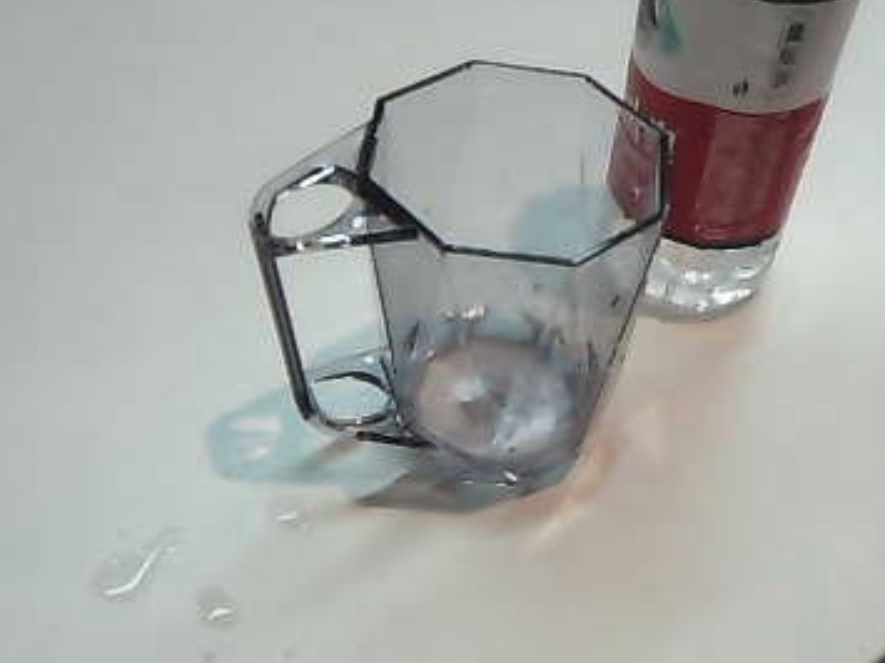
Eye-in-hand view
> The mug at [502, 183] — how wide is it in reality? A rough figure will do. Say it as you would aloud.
Ten centimetres.
